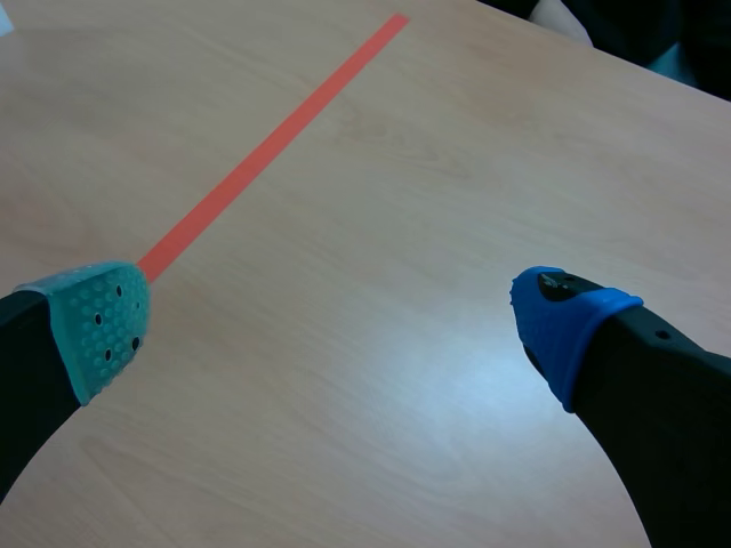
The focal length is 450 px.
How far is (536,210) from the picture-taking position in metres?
0.399

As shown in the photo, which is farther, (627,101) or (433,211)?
(627,101)

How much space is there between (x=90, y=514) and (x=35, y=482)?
0.121 ft

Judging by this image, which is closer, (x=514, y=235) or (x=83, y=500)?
(x=83, y=500)

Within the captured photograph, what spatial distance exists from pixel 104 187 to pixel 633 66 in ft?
1.943

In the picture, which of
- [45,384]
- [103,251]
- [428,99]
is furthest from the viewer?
[428,99]

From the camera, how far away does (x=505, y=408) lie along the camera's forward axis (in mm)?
303

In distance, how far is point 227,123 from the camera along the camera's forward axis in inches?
16.06

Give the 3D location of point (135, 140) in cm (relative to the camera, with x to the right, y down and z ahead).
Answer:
(-20.5, -11.3, 38.3)

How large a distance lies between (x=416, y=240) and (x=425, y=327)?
77mm

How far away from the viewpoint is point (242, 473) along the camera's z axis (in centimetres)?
26.2

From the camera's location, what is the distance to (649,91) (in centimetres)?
51.1

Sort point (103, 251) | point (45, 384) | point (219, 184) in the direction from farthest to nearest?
1. point (219, 184)
2. point (103, 251)
3. point (45, 384)

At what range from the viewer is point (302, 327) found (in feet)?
1.036

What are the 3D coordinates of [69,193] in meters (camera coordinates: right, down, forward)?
(-0.238, -0.061, 0.346)

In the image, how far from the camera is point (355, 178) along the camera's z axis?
0.394 m

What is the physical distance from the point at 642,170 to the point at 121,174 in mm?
484

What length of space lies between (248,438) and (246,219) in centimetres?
16.8

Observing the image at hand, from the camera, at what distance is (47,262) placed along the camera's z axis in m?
0.314

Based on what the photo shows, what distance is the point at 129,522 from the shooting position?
242 mm

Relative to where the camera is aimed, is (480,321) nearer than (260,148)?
Yes

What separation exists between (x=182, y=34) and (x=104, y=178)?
0.207 m

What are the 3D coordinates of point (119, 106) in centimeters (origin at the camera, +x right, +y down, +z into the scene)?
(-23.0, -15.0, 40.1)
